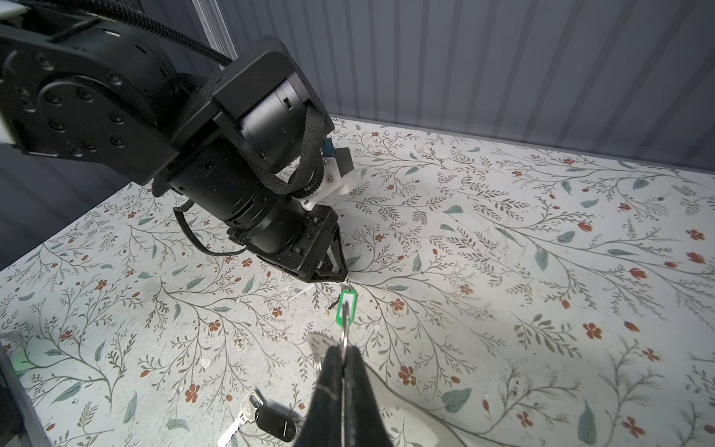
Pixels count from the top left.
In this photo, of pixel (x=184, y=78) and pixel (x=450, y=348), the one closer to the camera is pixel (x=184, y=78).
A string stretched from pixel (x=254, y=260) to pixel (x=450, y=348) would measure 303 mm.
The direct distance between pixel (x=59, y=213) and pixel (x=464, y=17) works out to 929 mm.
The camera sees pixel (x=254, y=260) at a depth of 409 mm.
Going straight from pixel (x=373, y=194) to pixel (x=184, y=78) covers 334 mm.
